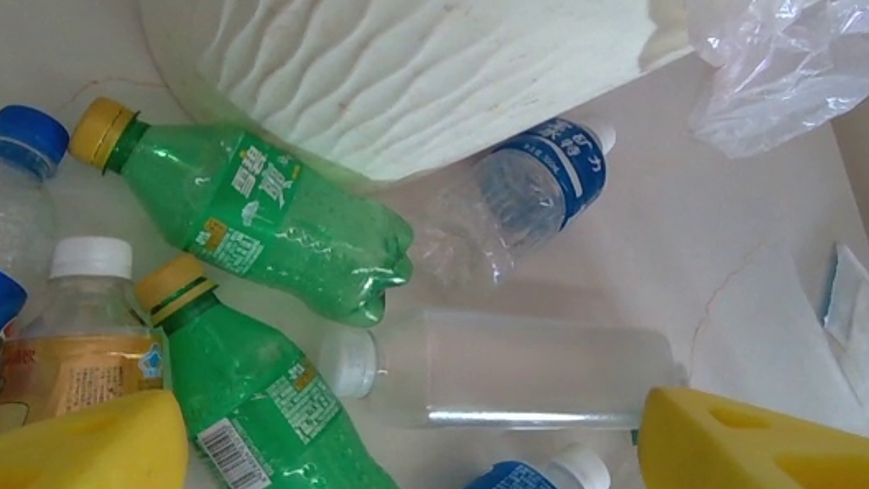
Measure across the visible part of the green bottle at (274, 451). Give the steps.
Real span: about 5.5 cm
Edges: (222, 488), (341, 405)
Apparent span = sqrt((341 - 222)^2 + (488 - 405)^2) = 145 px
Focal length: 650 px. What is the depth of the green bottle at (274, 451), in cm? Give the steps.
Depth = focal length * real span / apparent span = 650 * 5.5 / 145 = 24.7 cm
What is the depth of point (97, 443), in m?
0.075
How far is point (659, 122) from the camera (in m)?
0.530
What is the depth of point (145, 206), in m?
0.280
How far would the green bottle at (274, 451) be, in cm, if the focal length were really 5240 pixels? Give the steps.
Depth = focal length * real span / apparent span = 5240 * 5.5 / 145 = 198.8 cm
